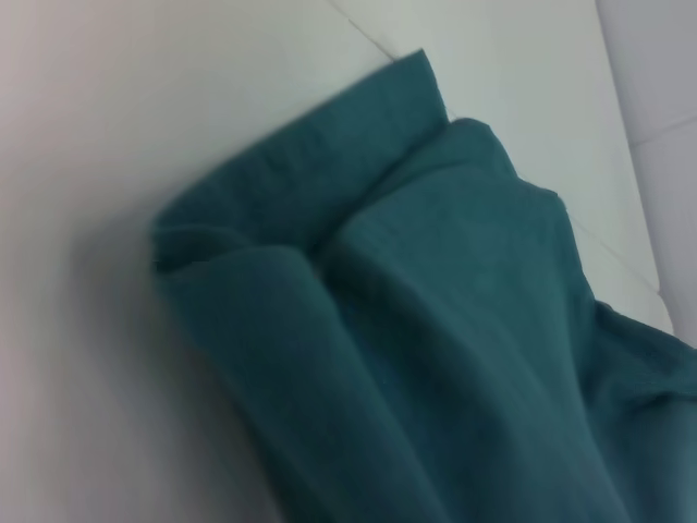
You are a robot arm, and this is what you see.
### Range to the surface at (x=254, y=167), in inches? Format: JSON
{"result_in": 8.9}

### Work out how much farther the surface at (x=613, y=53) lies from the camera than the surface at (x=562, y=97) does. Report lengths in inches. Format: JSON
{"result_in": 8.7}

### What is the distance between the surface at (x=613, y=53) and the surface at (x=254, y=167), measured point to point, in inches? Format: JSON
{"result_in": 28.8}

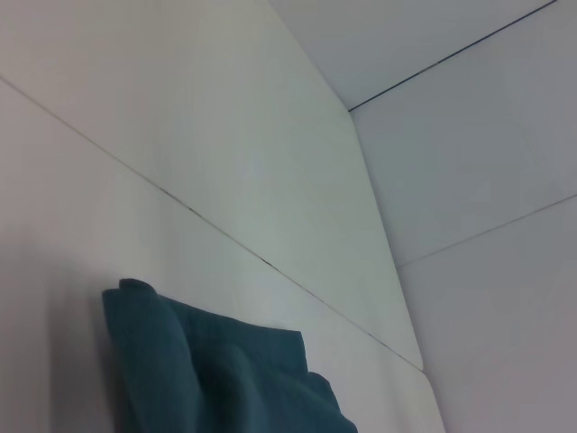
### Range to the surface at (x=553, y=380), in inches? Format: JSON
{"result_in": 30.2}

### Work out how much farther the surface at (x=446, y=260) lies from the camera than the surface at (x=190, y=291) does. Report lengths in inches. Format: JSON
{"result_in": 21.1}

### What is the distance between the surface at (x=553, y=380) and the surface at (x=56, y=308), measured point to point, in inches? Format: JSON
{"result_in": 28.0}

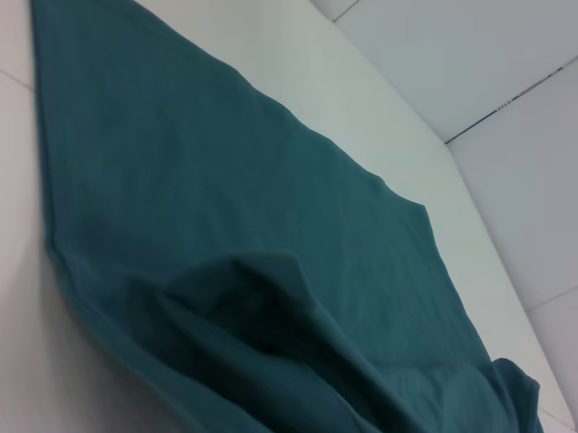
### Range to the surface at (x=530, y=355), in inches? Format: JSON
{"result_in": 31.5}

### Work out how much farther the surface at (x=468, y=267) lies from the camera than the surface at (x=96, y=185) does. Report lengths in inches. Format: JSON
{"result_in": 19.9}

### What is the distance between the surface at (x=217, y=60) and the surface at (x=468, y=267), measured point to point, in inches? Format: JSON
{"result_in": 18.5}

